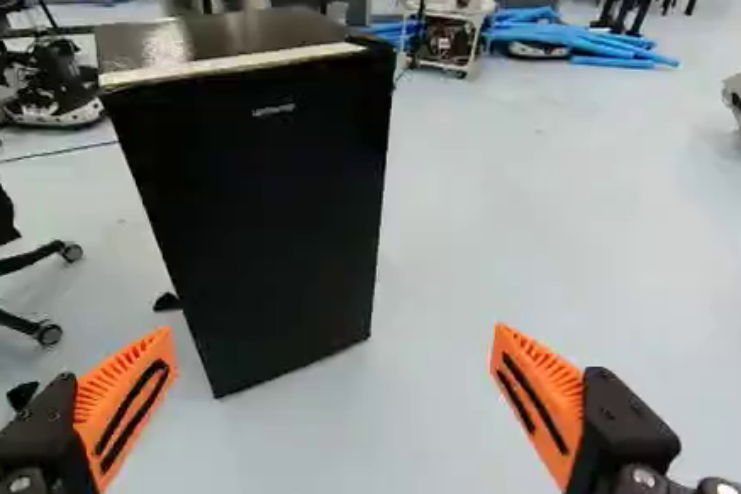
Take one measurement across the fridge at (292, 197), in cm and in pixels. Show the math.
True size ~ 44.0 cm
Opposite edges: (147, 212), (382, 189)
Size in pixels = sqrt((382 - 147)**2 + (212 - 189)**2) = 236 px
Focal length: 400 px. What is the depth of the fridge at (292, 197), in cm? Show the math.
Depth = focal length * true size / size in pixels = 400 * 44.0 / 236 = 74.6 cm
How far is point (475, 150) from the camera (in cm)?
203.5
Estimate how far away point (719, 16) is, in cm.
439.6
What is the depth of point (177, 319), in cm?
123.0
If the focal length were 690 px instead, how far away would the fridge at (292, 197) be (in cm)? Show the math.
Depth = focal length * true size / size in pixels = 690 * 44.0 / 236 = 128.6 cm
